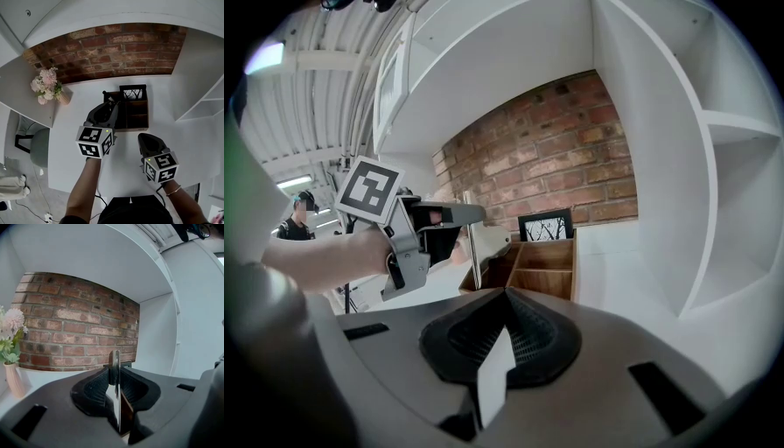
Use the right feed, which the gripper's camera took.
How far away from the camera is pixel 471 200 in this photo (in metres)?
0.215

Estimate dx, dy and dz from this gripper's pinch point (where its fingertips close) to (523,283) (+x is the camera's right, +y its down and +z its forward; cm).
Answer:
(3.8, 4.8, 10.3)

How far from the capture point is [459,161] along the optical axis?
1.865 feet

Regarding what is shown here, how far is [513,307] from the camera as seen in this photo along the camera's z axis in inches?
3.59

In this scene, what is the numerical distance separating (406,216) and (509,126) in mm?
467

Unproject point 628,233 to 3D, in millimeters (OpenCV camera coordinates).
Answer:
(329, 27, 279)

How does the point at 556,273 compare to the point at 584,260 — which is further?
the point at 584,260

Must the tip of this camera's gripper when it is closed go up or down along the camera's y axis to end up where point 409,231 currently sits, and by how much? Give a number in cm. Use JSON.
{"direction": "up", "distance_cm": 4.4}

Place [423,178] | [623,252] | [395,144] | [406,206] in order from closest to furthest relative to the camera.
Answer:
1. [406,206]
2. [623,252]
3. [395,144]
4. [423,178]

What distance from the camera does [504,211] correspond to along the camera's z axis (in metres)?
0.529

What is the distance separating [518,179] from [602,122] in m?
0.331

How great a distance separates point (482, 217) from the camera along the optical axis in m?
0.208

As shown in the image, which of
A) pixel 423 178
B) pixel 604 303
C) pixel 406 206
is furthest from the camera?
pixel 423 178

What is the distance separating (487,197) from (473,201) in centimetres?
33.9

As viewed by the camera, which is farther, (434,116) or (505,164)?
(505,164)

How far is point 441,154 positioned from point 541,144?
1.690 feet

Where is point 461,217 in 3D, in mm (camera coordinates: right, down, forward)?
(-61, -8, 176)

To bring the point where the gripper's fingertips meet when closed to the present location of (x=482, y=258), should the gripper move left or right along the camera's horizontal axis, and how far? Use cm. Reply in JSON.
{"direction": "left", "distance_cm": 3.1}

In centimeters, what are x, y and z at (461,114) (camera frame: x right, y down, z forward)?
(-14.1, -34.6, 33.7)

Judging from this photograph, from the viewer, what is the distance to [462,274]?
42.9 cm

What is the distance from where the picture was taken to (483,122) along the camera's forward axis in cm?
45.3

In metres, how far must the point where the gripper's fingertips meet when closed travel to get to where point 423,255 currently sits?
0.104

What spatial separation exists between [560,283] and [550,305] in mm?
117

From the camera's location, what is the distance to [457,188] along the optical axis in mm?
621

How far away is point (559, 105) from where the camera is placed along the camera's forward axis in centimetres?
31.8

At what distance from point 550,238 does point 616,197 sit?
273 millimetres

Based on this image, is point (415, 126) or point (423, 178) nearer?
point (415, 126)
